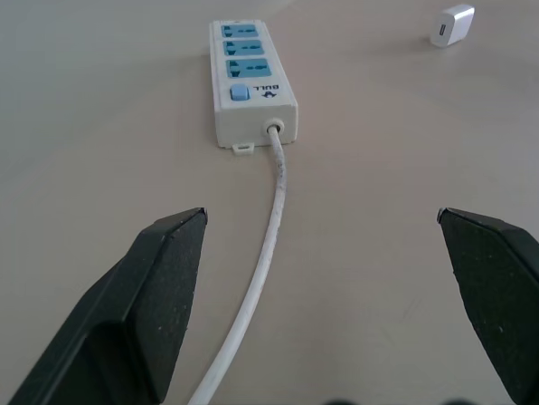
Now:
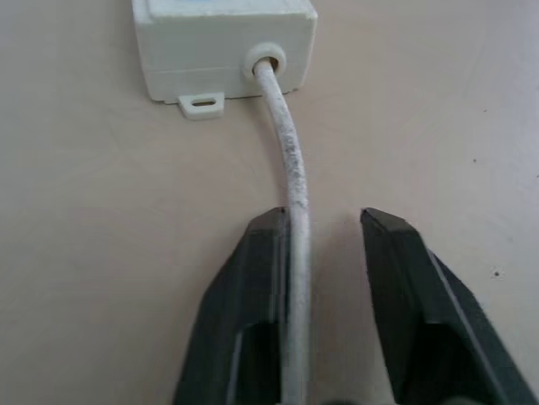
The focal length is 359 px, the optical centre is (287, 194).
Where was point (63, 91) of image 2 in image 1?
[263, 216]
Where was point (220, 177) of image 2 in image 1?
[364, 272]
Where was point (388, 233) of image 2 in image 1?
on the gripper
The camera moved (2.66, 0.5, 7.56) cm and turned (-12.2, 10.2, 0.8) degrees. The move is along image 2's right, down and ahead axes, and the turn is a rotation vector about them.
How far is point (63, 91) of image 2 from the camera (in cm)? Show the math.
Match in image 1: (263, 216)
Lens distortion: small
Without the rotation = (263, 216) rotated by (12.2, -10.2, -0.8) degrees = (196, 139)
Disparity in x = 196 - 63 = 133 px
Pixels from centre = 196 - 287 = -91 px
Depth = (focal length × move right - pixels from centre × move ahead) / disparity = (359 × 2.66 - (-91) × 7.56) / 133 = (954.94 - (-687.96)) / 133 = 1642.9 / 133 = 12.4 cm
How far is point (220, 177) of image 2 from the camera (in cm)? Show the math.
Match in image 1: (364, 272)
Lens distortion: small
Without the rotation = (364, 272) rotated by (12.2, -10.2, -0.8) degrees = (298, 193)
Disparity in x = 298 - 220 = 78 px
Pixels from centre = 298 - 287 = 11 px
Depth = (focal length × move right - pixels from centre × move ahead) / disparity = (359 × 2.66 - 11 × 7.56) / 78 = (954.94 - 83.16) / 78 = 871.78 / 78 = 11.2 cm
